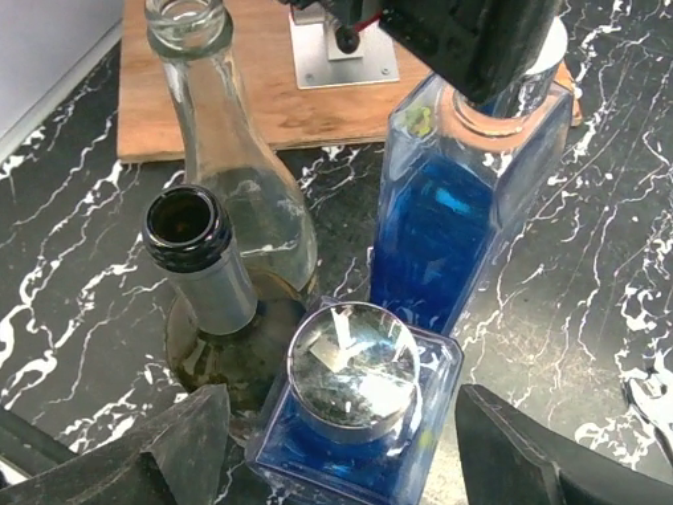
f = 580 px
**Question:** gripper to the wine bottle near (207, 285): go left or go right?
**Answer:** Left

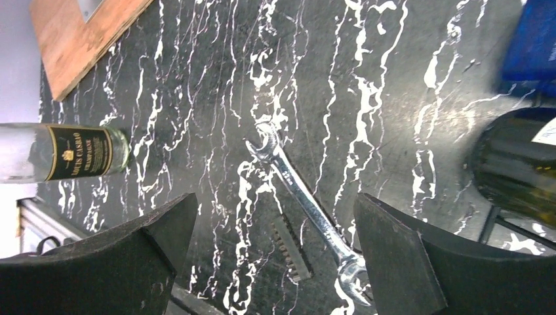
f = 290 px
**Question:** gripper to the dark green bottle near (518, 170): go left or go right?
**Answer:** Right

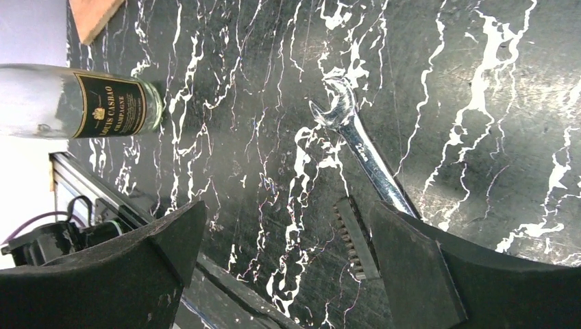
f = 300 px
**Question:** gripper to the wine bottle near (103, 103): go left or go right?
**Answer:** Left

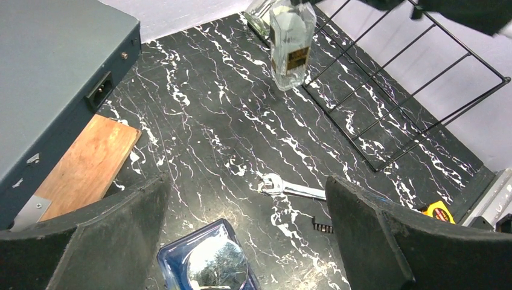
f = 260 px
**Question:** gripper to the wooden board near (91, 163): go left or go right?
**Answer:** Left

